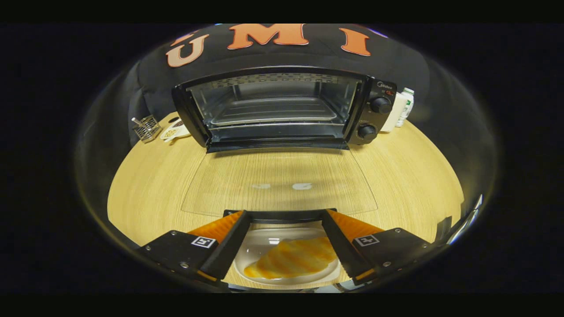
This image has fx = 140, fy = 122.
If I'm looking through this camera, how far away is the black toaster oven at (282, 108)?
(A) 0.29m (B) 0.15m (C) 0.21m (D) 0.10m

A

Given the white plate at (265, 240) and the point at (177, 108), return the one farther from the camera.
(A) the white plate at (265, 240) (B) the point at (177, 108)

B

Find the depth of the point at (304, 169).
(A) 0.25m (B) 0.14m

A

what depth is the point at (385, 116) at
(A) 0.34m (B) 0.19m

B

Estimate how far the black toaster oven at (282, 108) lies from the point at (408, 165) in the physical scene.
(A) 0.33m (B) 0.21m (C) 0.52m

A

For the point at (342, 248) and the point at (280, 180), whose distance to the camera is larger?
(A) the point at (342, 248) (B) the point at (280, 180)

B

